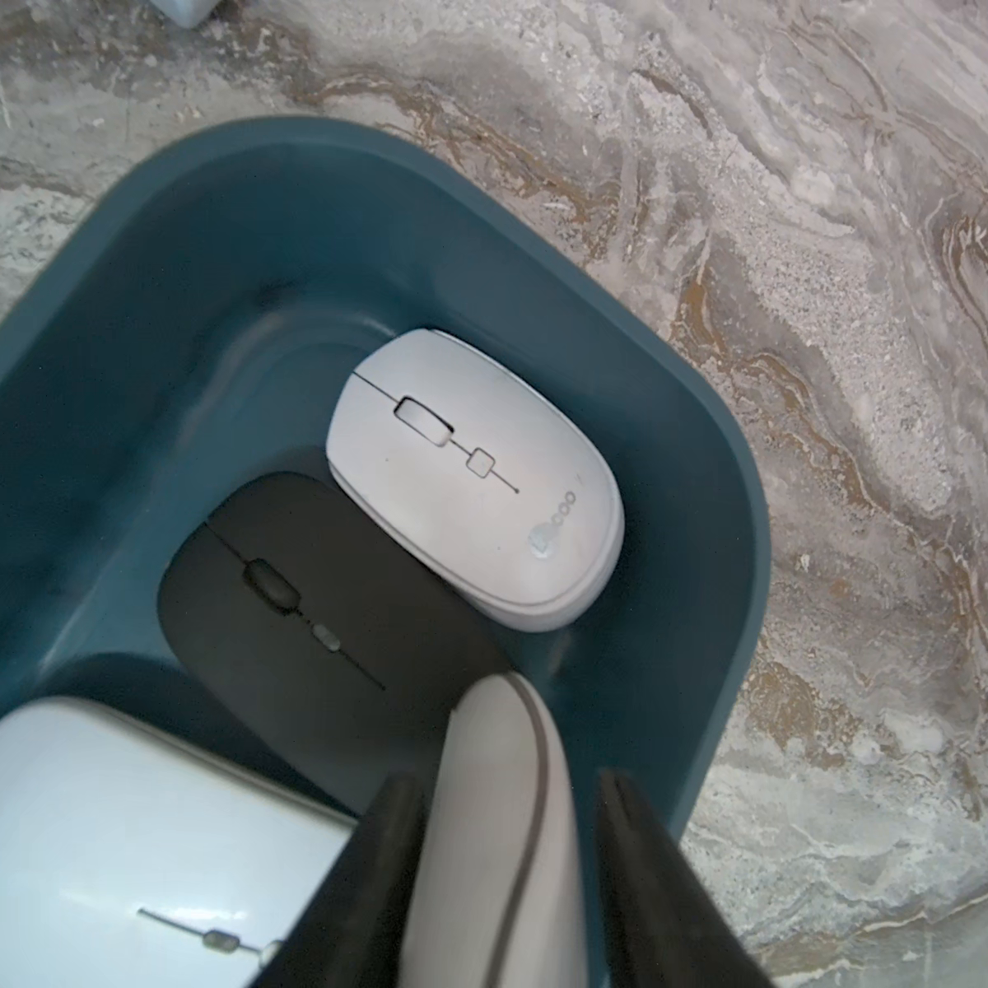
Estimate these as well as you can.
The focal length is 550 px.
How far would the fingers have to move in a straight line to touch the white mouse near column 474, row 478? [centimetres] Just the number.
8.3
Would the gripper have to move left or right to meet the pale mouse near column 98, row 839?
left
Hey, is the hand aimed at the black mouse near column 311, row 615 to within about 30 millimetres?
Nope.
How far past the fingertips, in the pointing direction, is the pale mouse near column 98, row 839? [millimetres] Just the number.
16
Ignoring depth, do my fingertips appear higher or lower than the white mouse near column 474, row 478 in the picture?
Lower.
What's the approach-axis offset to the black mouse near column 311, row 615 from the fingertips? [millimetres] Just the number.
53
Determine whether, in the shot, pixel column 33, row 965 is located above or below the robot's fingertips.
Below.
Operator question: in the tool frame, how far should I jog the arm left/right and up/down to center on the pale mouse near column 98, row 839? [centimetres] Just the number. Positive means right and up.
(-9.5, -3.5)
